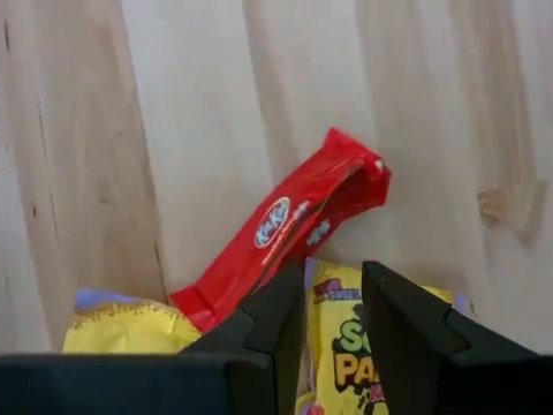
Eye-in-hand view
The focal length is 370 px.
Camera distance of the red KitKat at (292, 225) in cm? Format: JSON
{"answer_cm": 12.4}
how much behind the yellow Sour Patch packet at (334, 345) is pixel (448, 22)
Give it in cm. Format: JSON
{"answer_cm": 2.9}
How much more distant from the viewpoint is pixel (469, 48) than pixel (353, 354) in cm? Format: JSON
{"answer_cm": 3.0}
